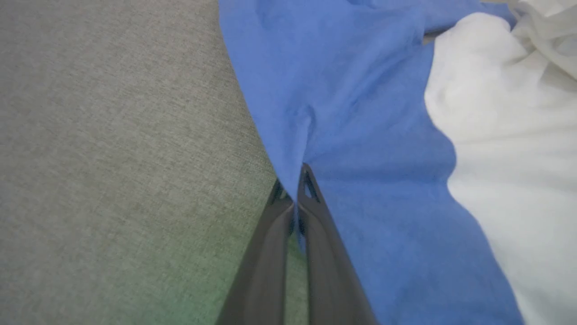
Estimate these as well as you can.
- The blue cloth at column 360, row 112 nearer to the lens than the spot at column 325, row 217? Reply YES or NO.
- NO.
- The spot at column 331, row 207 nearer to the lens than the spot at column 350, row 26? Reply YES or NO.
- YES.
- Check: the spot at column 50, row 132 nearer than 20 centimeters to camera? Reply YES or NO.
- YES.
- What's the distance from my viewpoint to the spot at column 247, row 116 (cm)?
- 12.0 centimeters.
